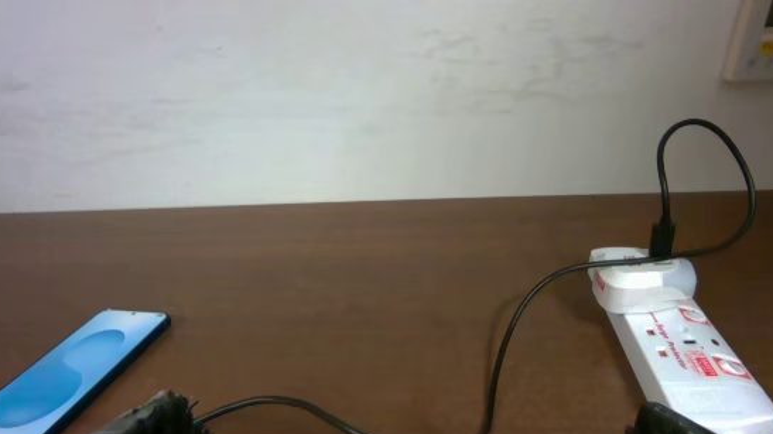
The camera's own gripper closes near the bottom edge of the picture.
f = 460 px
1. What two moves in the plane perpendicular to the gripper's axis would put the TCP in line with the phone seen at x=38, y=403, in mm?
It's 268mm to the left and 160mm down.
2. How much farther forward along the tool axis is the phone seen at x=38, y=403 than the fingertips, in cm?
Approximately 17.4cm.
